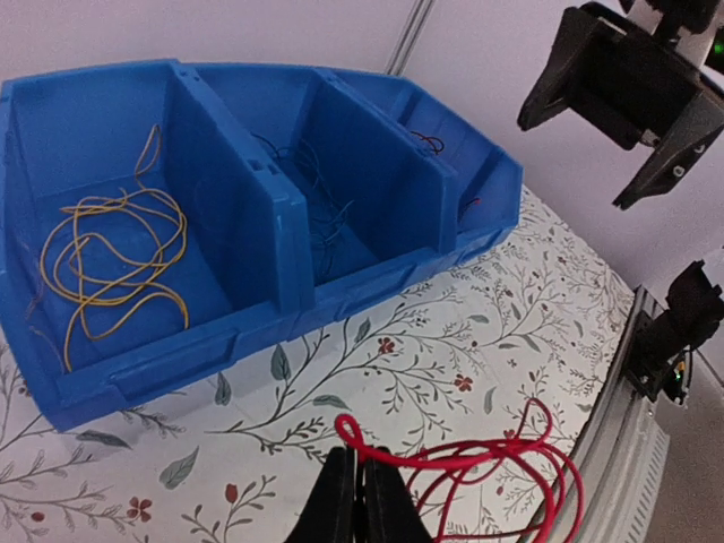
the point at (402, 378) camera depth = 0.29 m
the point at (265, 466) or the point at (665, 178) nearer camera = The point at (665, 178)
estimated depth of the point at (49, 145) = 0.23 m
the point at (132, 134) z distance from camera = 0.28 m
